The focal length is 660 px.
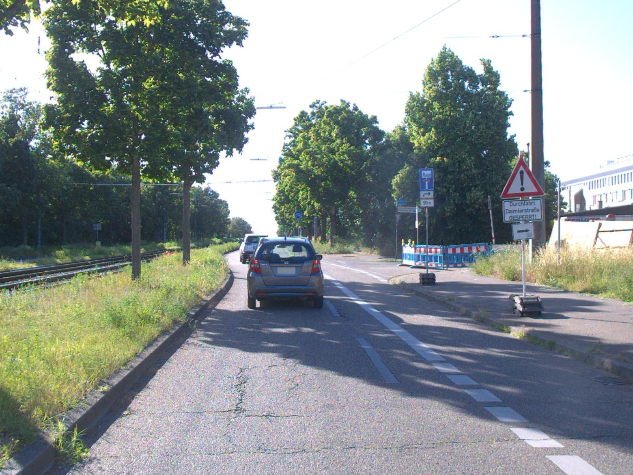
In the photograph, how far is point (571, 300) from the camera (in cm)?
1476

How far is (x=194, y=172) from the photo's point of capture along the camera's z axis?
25.5m

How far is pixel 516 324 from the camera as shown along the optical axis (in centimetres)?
1160

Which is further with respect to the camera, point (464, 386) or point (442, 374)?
point (442, 374)

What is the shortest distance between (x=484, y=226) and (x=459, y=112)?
24.7 ft

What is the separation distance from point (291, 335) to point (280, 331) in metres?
0.56

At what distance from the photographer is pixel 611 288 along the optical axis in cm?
1477

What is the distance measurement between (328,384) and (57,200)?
7287cm

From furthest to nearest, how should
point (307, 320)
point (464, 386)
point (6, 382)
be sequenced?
point (307, 320)
point (464, 386)
point (6, 382)

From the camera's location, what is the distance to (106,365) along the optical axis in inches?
252

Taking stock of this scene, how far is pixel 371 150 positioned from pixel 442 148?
7.81 meters

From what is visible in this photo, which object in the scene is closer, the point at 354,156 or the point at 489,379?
the point at 489,379

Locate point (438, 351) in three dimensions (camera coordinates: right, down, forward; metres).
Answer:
(1.71, 1.52, 9.26)

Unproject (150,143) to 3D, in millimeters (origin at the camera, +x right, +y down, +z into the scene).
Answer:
(-4788, -2571, 18762)

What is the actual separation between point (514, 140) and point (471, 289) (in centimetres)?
3113

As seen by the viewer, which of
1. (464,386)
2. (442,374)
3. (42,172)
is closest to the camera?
(464,386)

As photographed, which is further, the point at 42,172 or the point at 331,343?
the point at 42,172

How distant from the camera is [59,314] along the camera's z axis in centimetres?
1105

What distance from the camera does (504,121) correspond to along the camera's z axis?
43037 millimetres

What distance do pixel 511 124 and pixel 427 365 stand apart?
38.0 metres

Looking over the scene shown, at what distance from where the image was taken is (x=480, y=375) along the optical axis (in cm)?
768

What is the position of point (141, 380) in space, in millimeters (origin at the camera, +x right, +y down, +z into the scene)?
(-1865, 1451, 6921)

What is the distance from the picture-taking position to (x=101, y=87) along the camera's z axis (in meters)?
15.1
